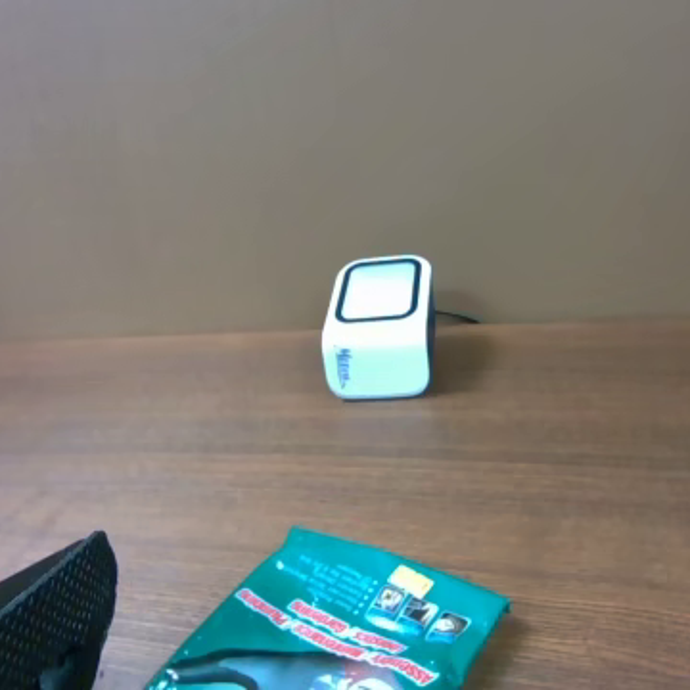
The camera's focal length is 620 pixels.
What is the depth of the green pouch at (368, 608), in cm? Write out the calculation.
Actual span ≈ 14.5 cm
Opposite edges: (217, 608), (506, 608)
Apparent span = 506 - 217 = 289 px
Depth = focal length × actual span / apparent span = 620 × 14.5 / 289 = 31.1 cm
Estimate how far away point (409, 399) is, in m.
0.522
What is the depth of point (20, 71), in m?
0.632
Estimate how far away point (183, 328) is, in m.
0.732
